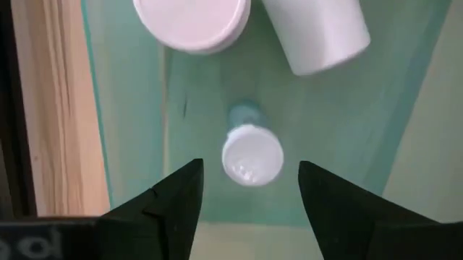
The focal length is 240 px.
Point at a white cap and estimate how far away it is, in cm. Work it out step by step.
Position in the image: (253, 159)
Edges: (222, 155), (283, 155)
Apparent span = 283 - 222 = 61 px
True span ≈ 2.5 cm
Depth = focal length * true span / apparent span = 240 * 2.5 / 61 = 9.8 cm
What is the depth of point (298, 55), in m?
0.112
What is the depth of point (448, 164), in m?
0.174
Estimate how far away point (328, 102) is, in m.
0.156
